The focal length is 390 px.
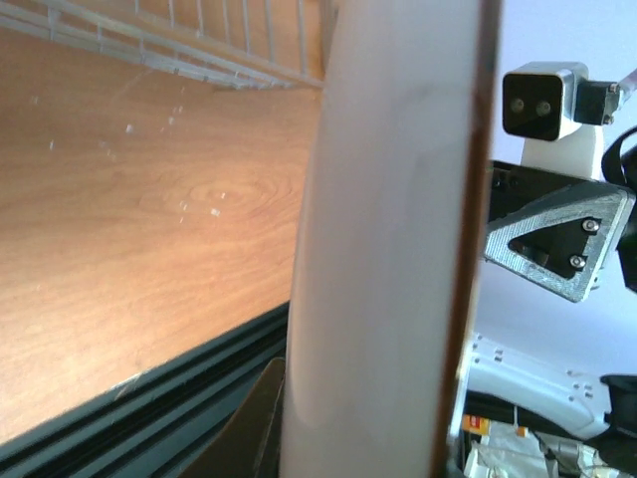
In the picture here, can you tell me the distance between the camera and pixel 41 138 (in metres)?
0.242

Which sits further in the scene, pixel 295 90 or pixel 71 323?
pixel 295 90

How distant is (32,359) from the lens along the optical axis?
237 mm

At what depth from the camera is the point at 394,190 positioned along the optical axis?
0.069 metres

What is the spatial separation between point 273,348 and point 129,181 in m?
0.235

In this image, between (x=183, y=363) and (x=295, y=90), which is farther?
(x=295, y=90)

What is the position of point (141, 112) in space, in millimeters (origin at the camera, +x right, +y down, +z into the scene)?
(-136, -100, 302)

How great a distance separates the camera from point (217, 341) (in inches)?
14.51

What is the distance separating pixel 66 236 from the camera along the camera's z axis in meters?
0.254

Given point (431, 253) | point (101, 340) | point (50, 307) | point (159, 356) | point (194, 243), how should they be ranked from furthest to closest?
point (194, 243) > point (159, 356) > point (101, 340) > point (50, 307) > point (431, 253)

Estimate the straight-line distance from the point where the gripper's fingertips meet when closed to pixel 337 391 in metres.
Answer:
0.025

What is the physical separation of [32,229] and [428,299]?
25.8cm

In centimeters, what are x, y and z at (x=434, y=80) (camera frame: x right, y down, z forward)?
(2.1, -2.8, 6.8)

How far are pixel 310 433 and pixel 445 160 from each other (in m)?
0.055

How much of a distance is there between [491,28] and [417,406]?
0.224 ft

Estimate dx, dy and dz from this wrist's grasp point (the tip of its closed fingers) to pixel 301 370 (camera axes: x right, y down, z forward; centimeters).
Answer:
(-0.4, -0.9, -1.8)

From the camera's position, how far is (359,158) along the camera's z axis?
72 millimetres

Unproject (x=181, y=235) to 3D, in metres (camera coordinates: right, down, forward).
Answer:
(-0.115, -0.004, 0.335)

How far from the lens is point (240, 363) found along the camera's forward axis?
38.9cm

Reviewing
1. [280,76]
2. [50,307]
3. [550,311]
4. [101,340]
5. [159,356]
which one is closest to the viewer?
[50,307]

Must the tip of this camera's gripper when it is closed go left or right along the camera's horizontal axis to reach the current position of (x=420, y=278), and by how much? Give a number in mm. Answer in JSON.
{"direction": "right", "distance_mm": 17}

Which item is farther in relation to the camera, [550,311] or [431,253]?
[550,311]

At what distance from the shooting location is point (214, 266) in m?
0.368

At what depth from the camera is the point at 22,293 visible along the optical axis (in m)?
0.232

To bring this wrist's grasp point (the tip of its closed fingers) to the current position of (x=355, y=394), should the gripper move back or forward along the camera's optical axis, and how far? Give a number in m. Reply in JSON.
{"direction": "back", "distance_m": 0.025}

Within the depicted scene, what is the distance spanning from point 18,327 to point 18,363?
2.2cm
